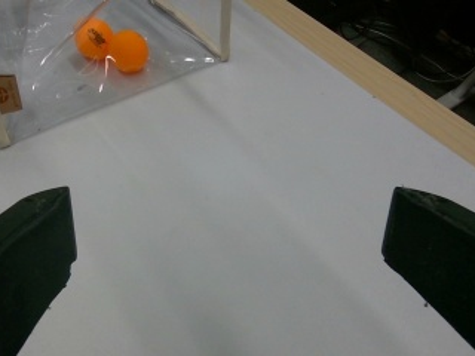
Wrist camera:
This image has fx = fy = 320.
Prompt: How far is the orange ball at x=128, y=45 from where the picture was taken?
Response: approx. 31.7 centimeters

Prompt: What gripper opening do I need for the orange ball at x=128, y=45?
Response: approx. 3.9 centimeters

